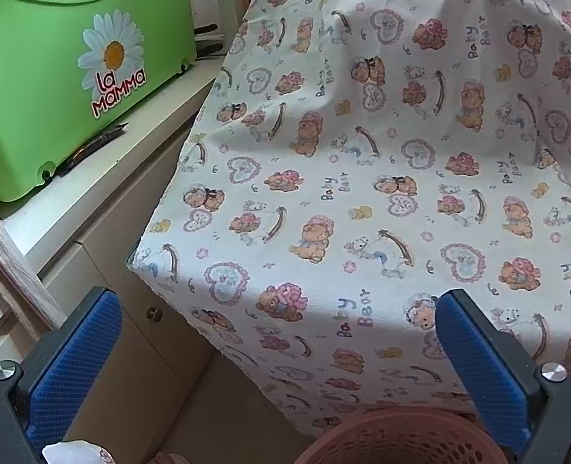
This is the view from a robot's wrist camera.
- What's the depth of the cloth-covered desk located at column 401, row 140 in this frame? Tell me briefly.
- Estimated at 0.345 m.
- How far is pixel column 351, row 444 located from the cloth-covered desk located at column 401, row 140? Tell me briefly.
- Roughly 0.345 m.
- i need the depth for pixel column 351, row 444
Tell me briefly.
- Roughly 0.391 m from the viewpoint.
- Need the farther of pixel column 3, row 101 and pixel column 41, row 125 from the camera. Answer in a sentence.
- I'd go with pixel column 41, row 125.
